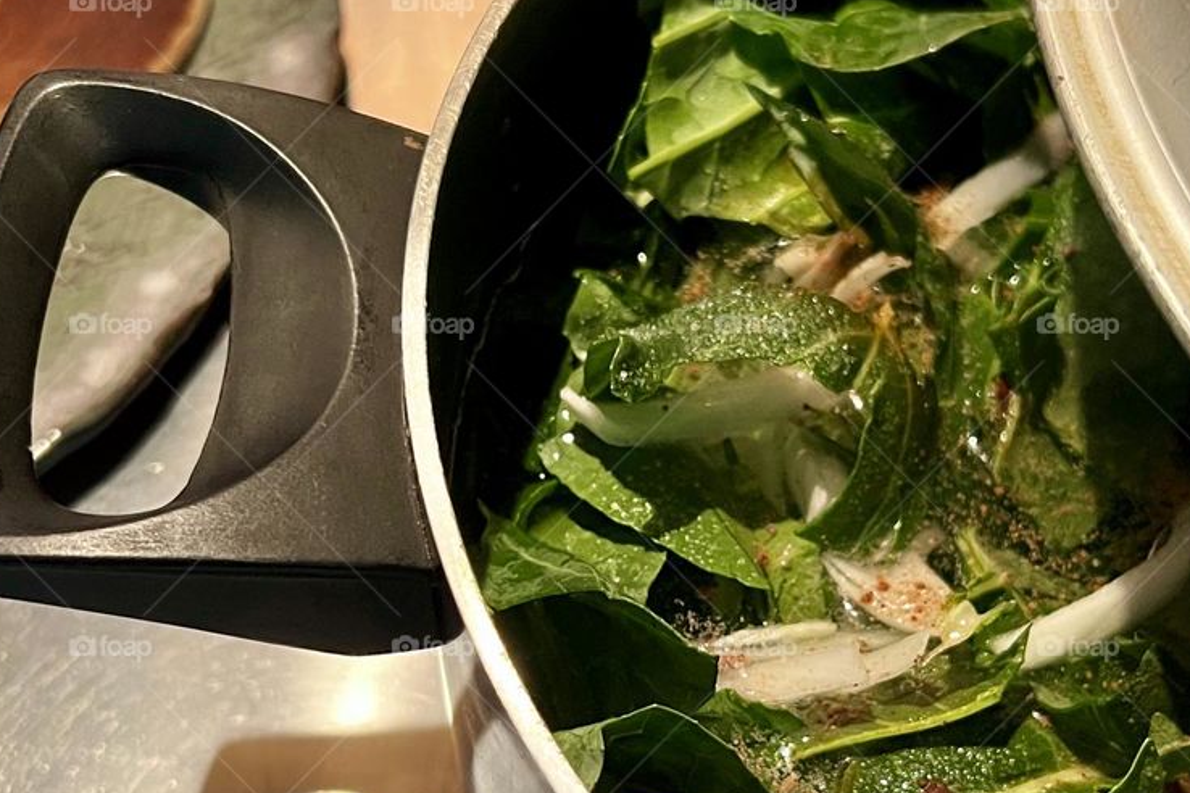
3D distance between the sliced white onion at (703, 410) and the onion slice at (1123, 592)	9 cm
